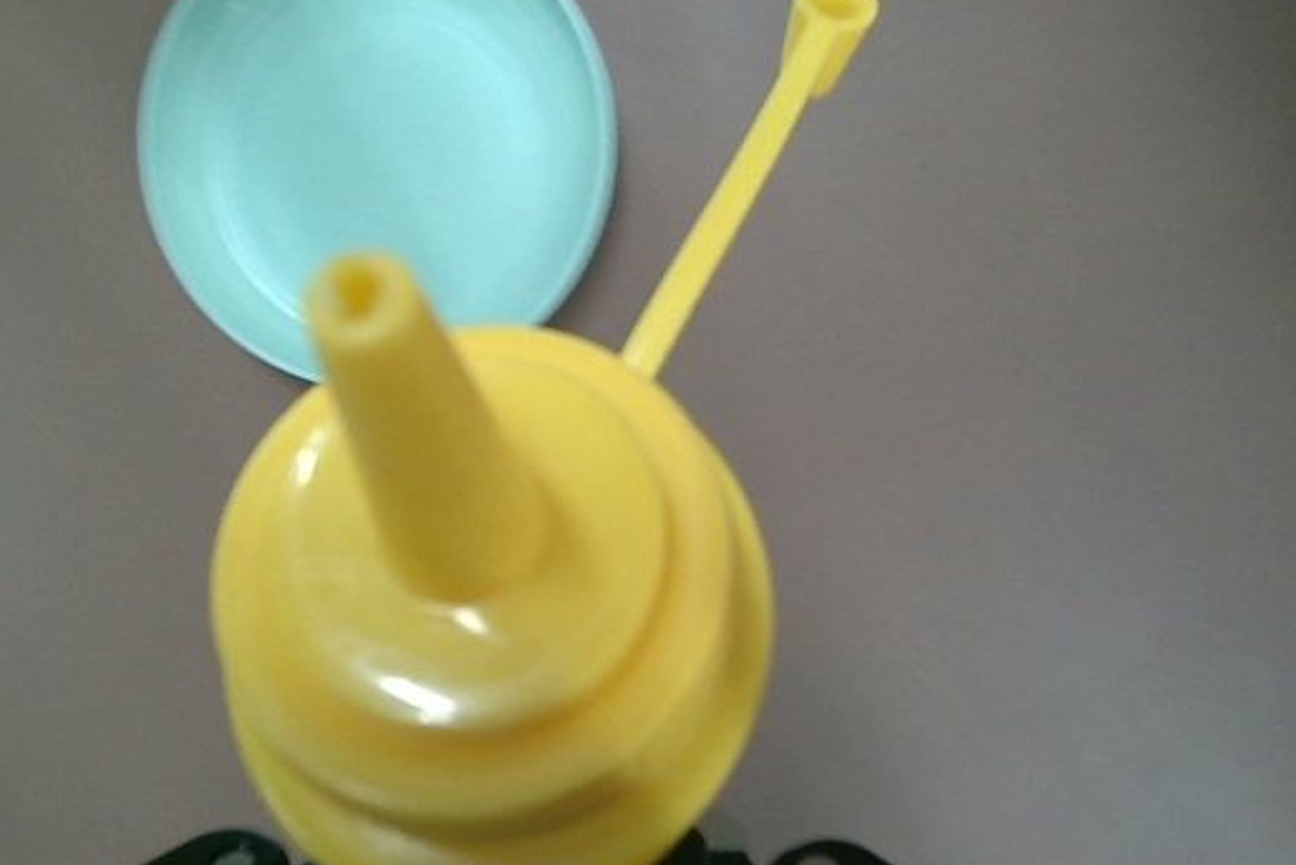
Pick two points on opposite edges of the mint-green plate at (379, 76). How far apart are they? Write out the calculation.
Real span ≈ 20.3 cm
Opposite edges: (141, 181), (604, 66)
Span in pixels = √((604 - 141)² + (181 - 66)²) = 477 px
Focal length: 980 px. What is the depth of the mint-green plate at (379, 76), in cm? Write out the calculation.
Distance from the camera = focal length × real span / span in pixels = 980 × 20.3 / 477 = 41.7 cm
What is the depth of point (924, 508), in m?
0.41
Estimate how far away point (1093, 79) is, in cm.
38.8
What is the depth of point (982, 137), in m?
0.39
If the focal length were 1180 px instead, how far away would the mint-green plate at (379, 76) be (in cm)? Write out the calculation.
Distance from the camera = focal length × real span / span in pixels = 1180 × 20.3 / 477 = 50.2 cm
